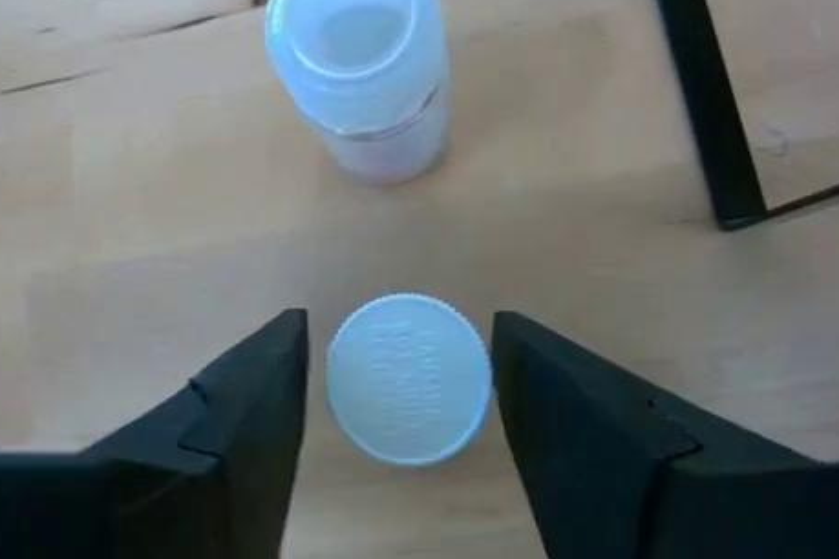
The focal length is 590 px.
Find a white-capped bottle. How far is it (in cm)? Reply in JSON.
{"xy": [406, 377], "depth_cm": 9.4}
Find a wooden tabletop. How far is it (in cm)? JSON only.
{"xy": [99, 287], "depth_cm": 17.6}
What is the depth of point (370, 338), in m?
0.10
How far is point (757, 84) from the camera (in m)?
0.15
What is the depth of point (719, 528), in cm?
5.1
